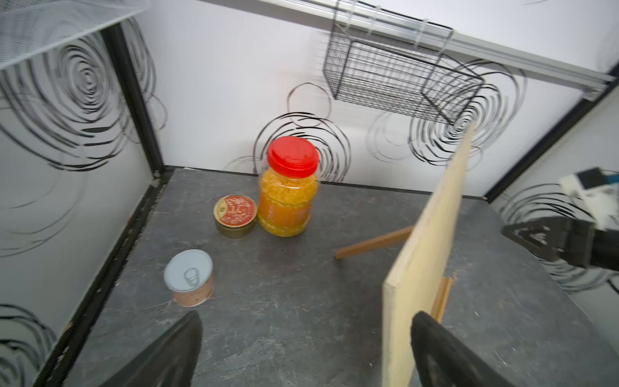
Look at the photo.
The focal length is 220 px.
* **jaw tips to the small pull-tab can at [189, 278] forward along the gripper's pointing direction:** 211 mm
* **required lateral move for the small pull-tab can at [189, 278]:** Left
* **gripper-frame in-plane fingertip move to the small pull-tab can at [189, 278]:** Left by 203 mm, down by 198 mm
